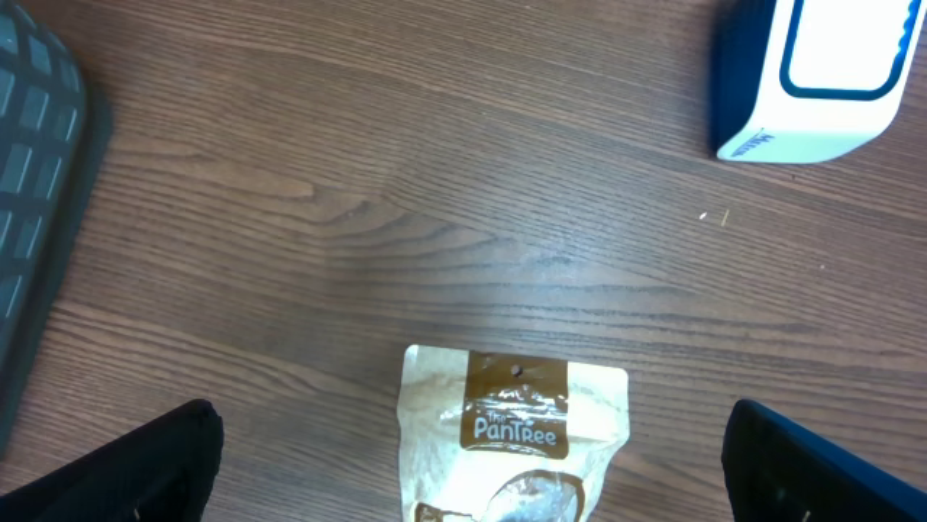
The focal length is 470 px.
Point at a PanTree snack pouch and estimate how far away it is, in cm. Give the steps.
Position in the image: (513, 419)
Edge pixels: (401, 433), (629, 433)
Span in the image = 629 - 401 = 228 px
True span: about 15.6 cm
Distance from the camera = focal length * true span / span in the image = 470 * 15.6 / 228 = 32.2 cm
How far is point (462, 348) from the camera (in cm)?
33.0
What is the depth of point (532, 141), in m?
0.339
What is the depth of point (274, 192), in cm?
33.1
